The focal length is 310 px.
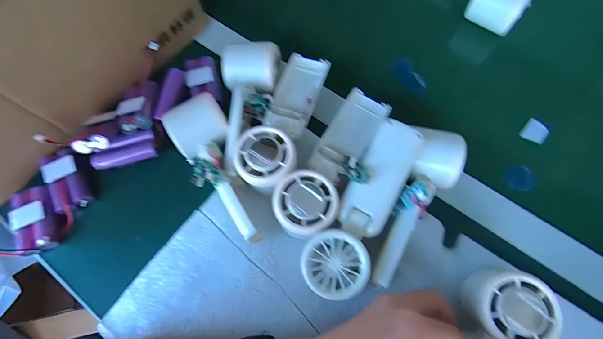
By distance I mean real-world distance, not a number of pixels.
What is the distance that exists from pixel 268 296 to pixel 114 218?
190mm

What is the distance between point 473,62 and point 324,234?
361 mm

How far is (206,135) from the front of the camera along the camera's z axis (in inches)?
12.50

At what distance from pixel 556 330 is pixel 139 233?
0.378 metres

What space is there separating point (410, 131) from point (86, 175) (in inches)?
13.27

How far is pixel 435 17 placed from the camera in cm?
46.6

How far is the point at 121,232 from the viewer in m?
0.336

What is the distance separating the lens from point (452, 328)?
235 millimetres

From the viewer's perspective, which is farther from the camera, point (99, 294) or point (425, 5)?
point (425, 5)

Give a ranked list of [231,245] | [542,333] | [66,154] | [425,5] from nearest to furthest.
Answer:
[542,333] → [231,245] → [66,154] → [425,5]

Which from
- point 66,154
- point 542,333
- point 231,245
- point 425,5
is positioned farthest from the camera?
point 425,5

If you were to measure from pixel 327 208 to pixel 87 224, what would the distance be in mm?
263

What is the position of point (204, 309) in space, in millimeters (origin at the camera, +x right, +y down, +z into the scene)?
(-91, 130, 293)

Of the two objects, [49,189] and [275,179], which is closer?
[275,179]

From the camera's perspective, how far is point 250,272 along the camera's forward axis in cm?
30.1

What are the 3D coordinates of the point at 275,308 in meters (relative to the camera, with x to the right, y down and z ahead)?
(-0.025, 0.129, 0.293)

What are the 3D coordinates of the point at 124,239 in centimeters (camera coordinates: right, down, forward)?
(-18.7, 7.5, 33.4)

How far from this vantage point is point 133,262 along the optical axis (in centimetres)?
32.8

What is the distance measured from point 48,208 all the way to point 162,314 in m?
0.165

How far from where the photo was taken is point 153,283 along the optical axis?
11.96 inches

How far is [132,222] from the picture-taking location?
1.112 feet

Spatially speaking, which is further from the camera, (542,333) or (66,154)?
(66,154)

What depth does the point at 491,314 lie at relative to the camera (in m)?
0.240
